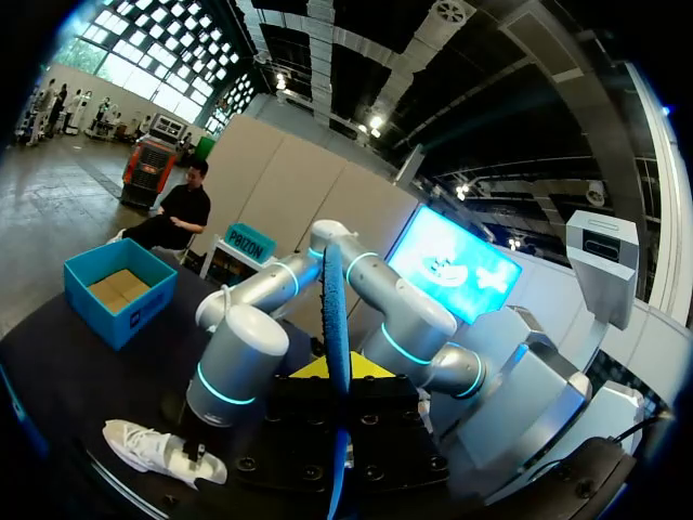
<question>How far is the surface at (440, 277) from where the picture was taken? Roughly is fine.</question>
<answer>Estimated at 1.8 meters.</answer>
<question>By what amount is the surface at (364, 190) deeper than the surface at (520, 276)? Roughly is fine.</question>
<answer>The surface at (364, 190) is 0.6 meters farther back.</answer>
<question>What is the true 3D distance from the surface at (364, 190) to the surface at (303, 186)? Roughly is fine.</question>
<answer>0.6 meters</answer>
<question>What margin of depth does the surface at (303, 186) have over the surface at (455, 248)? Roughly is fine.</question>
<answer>The surface at (303, 186) is 0.4 meters farther back.</answer>
